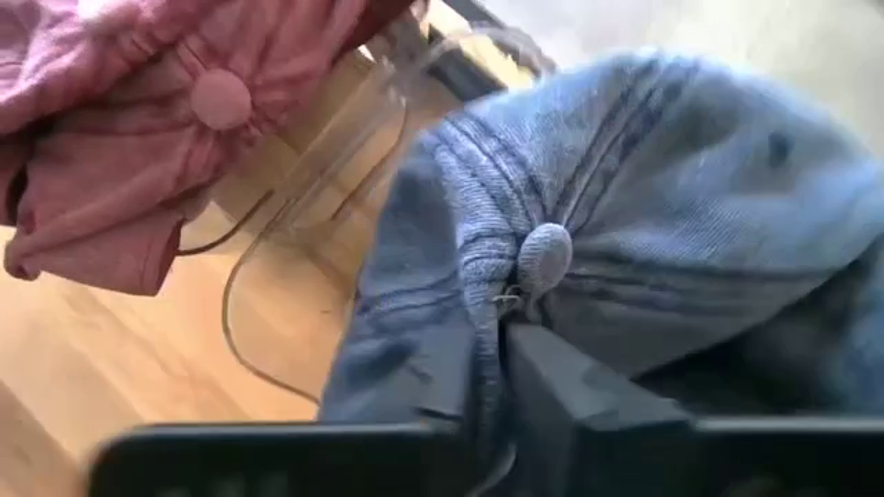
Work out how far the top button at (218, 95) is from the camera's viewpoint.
137 millimeters
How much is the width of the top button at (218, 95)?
18 millimeters
